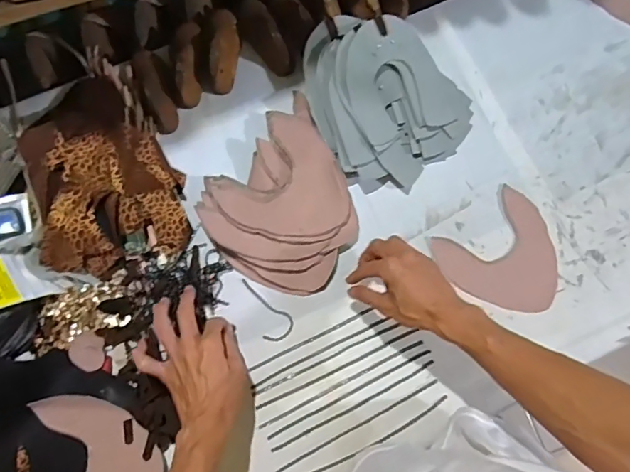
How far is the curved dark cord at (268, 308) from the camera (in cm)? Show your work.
Edges: (245, 280), (268, 341)
Physical size ≈ 8.9 cm
Size in pixels = sqrt((268 - 245)^2 + (341 - 280)^2) = 65 px
Focal length ≈ 490 px
Distance = focal length * physical size / size in pixels = 490 * 8.9 / 65 = 67.1 cm
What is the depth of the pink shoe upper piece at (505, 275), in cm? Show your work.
Edges: (427, 240), (552, 302)
Physical size ≈ 19.5 cm
Size in pixels = sqrt((552 - 427)^2 + (302 - 240)^2) = 140 px
Distance = focal length * physical size / size in pixels = 490 * 19.5 / 140 = 68.2 cm
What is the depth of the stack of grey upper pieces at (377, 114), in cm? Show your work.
Edges: (320, 22), (431, 163)
Physical size ≈ 25.3 cm
Size in pixels = sqrt((431 - 320)^2 + (163 - 22)^2) = 179 px
Distance = focal length * physical size / size in pixels = 490 * 25.3 / 179 = 69.3 cm
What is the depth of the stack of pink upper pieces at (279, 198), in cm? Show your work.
Edges: (332, 152), (227, 262)
Physical size ≈ 21.2 cm
Size in pixels = sqrt((332 - 227)^2 + (262 - 152)^2) = 152 px
Distance = focal length * physical size / size in pixels = 490 * 21.2 / 152 = 68.3 cm
